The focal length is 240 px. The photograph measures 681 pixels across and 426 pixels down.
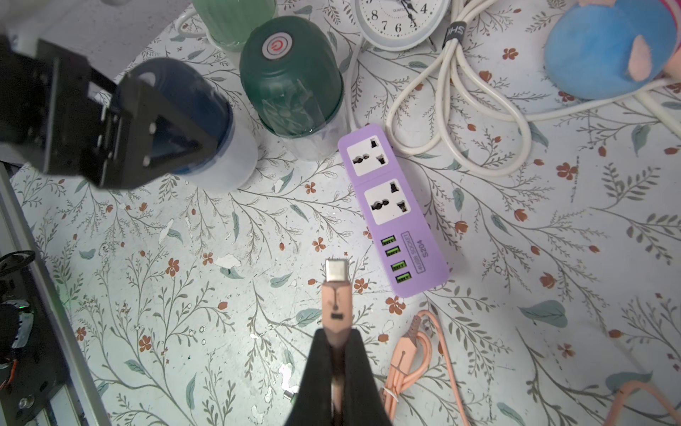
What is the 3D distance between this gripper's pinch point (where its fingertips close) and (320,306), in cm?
14.6

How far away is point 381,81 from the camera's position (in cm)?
29.8

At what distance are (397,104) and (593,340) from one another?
0.845 feet

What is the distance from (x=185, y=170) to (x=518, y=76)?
355mm

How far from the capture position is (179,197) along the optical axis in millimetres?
308

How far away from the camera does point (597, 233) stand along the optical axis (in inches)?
8.14

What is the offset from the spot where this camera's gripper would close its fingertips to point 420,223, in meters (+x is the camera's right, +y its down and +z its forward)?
(0.072, -0.039, 0.114)

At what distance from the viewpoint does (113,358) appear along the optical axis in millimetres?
263

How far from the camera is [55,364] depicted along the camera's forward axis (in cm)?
26.4

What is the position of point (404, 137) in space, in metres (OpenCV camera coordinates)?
(0.076, -0.075, 0.270)

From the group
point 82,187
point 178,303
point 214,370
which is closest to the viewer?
point 214,370

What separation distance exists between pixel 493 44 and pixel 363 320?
0.33 m

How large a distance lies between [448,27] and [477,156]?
0.539ft

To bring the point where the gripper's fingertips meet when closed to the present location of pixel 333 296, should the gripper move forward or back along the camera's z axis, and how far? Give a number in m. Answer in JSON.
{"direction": "back", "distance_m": 0.017}

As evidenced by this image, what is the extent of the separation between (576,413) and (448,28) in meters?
0.35

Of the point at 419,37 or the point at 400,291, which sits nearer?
the point at 400,291

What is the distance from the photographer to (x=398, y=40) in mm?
287

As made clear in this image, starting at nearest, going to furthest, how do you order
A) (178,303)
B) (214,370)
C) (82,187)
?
1. (214,370)
2. (178,303)
3. (82,187)

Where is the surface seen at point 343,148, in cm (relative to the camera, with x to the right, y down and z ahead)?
(0.7, -5.8, 24.6)

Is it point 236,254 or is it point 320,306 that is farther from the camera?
point 236,254

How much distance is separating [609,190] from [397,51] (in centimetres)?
25.9

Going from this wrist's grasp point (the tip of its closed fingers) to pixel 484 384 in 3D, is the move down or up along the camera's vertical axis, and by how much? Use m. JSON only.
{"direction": "down", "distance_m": 0.082}

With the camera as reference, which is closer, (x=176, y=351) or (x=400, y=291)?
(x=400, y=291)

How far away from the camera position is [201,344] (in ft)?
0.81

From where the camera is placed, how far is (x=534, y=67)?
0.864 feet

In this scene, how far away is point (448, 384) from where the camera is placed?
0.647ft

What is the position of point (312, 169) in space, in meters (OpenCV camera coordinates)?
(-0.029, -0.044, 0.282)
